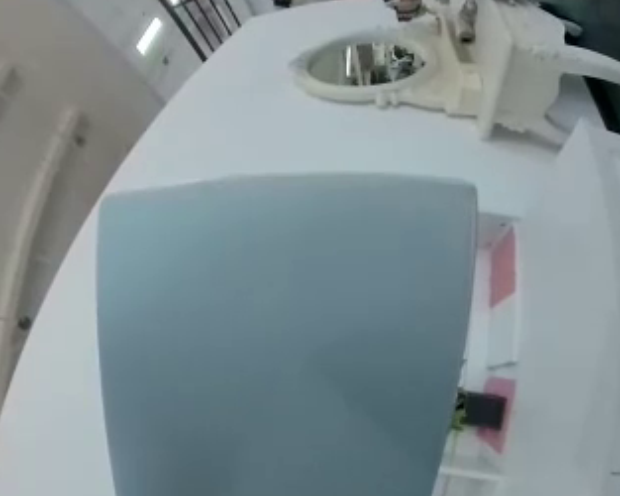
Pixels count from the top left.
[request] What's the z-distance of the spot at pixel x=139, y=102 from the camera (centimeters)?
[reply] 488 cm
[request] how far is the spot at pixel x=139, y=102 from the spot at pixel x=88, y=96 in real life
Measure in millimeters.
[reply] 918 mm
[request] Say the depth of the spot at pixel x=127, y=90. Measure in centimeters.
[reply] 465 cm
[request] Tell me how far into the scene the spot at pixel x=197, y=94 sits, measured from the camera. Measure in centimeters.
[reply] 191 cm
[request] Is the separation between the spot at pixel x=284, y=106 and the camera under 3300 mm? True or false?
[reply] true
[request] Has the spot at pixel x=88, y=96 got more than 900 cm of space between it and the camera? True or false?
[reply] false
